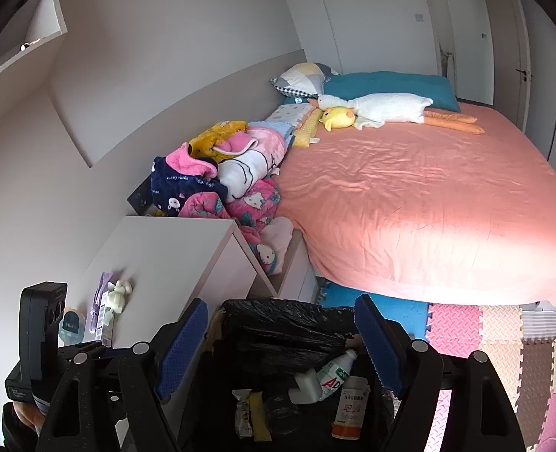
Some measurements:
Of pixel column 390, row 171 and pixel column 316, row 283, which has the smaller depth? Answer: pixel column 390, row 171
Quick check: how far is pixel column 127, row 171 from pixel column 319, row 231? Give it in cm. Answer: 72.8
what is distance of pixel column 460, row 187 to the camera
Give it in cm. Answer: 71.1
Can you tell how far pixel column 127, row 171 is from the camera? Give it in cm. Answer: 67.8
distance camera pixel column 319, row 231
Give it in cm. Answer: 82.7
